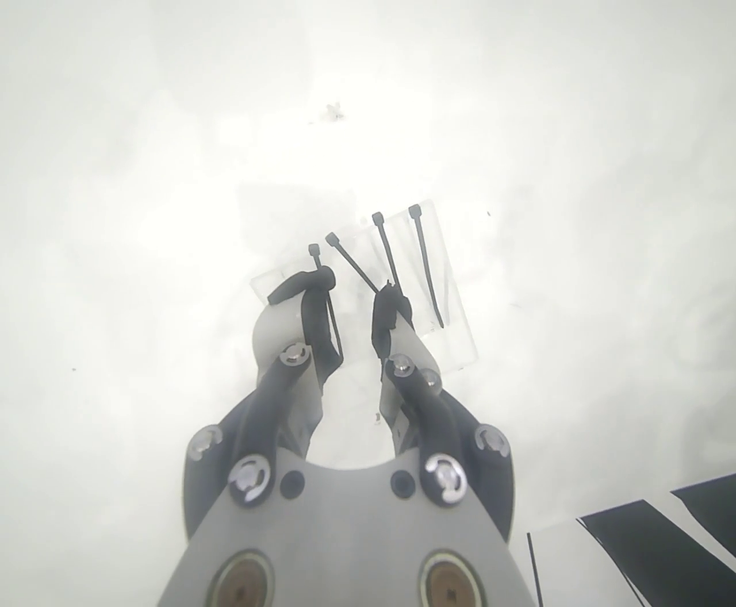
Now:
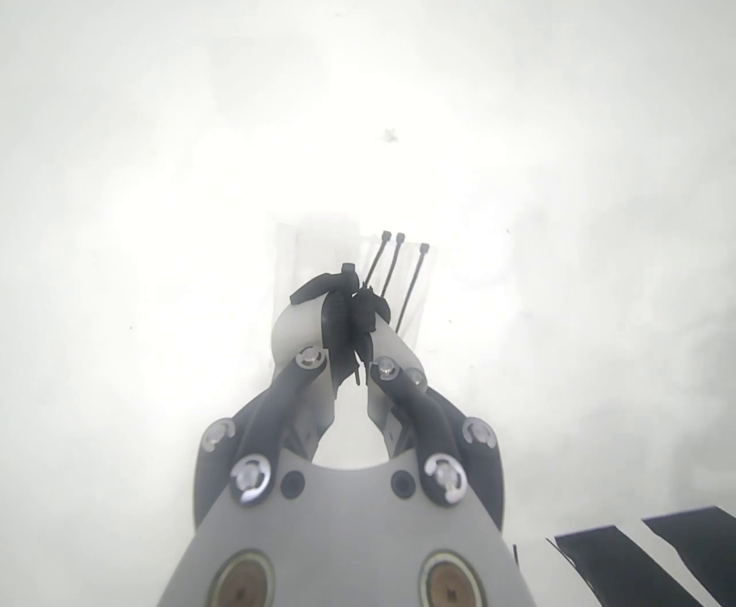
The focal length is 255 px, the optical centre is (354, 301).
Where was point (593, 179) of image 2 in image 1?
[585, 139]
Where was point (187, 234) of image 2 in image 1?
[122, 257]
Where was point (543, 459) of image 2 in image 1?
[550, 449]
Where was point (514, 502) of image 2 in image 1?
[523, 494]
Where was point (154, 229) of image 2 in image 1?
[82, 255]
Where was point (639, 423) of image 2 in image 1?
[651, 402]
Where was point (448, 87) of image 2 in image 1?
[401, 43]
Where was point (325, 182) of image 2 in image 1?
[270, 178]
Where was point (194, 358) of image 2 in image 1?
[159, 391]
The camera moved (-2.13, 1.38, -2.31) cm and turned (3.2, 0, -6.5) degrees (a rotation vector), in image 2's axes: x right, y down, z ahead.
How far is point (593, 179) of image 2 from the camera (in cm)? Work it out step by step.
In image 1: (585, 139)
Lens distortion: small
Corrected for the turn = (585, 139) rotated by (-3.2, 0, 6.5) degrees = (594, 184)
Shift in y = 184 - 179 = 5 px, too small to triangulate
Depth ≈ 17.9 cm
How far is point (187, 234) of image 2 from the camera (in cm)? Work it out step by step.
In image 1: (122, 257)
Lens distortion: small
Corrected for the turn = (122, 257) rotated by (-3.2, 0, 6.5) degrees = (130, 246)
Shift in x = 130 - 187 = -57 px
Pixels from centre = 130 - 354 = -224 px
Depth = (focal length · move right - pixels from centre · move ahead) / shift = (255 · (-2.13) - (-224) · (-2.31)) / (-57) = (-543.15 - 517.44) / (-57) = -1060.59 / (-57) = 18.6 cm
